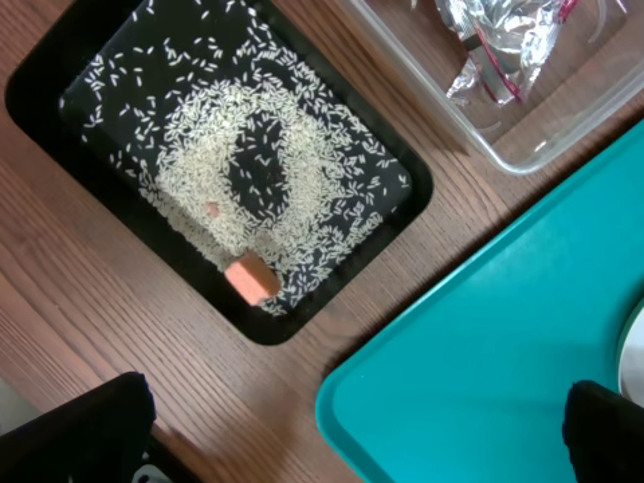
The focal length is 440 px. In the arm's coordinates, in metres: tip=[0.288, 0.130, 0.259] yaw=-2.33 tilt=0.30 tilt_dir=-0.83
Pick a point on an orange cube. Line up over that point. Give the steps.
Orange cube: pixel (252, 277)
Spot straight below the gripper: (351, 234)
Error right in the picture ≈ -0.073 m
Error up in the picture ≈ -0.028 m
Picture right, in the arm's axes = (cos(yaw), sin(yaw)) = (cos(-2.33), sin(-2.33)) = (-0.688, -0.725)
Picture up, in the arm's axes = (-sin(yaw), cos(yaw)) = (0.725, -0.688)
Move = error right * picture right + error up * picture up = -0.073 * (-0.688, -0.725) + (-0.028) * (0.725, -0.688) = (0.030, 0.072) m
New position = tip + move = (0.288, 0.130) + (0.030, 0.072) = (0.318, 0.202) m
Length of the move = sqrt(0.030^2 + 0.072^2) = 0.078 m
Lined up before the move (within 0.02 m)? 0.078 >= 0.02, so no
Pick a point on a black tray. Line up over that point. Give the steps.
Black tray: pixel (61, 55)
Spot straight below the gripper: (351, 234)
Error right in the picture ≈ -0.211 m
Error up in the picture ≈ 0.131 m
Picture right, in the arm's axes = (cos(yaw), sin(yaw)) = (cos(-2.33), sin(-2.33)) = (-0.688, -0.725)
Picture up, in the arm's axes = (-sin(yaw), cos(yaw)) = (0.725, -0.688)
Move = error right * picture right + error up * picture up = -0.211 * (-0.688, -0.725) + 0.131 * (0.725, -0.688) = (0.240, 0.063) m
New position = tip + move = (0.288, 0.130) + (0.240, 0.063) = (0.528, 0.193) m
Length of the move = sqrt(0.240^2 + 0.063^2) = 0.248 m
Lined up before the move (within 0.02 m)? 0.248 >= 0.02, so no
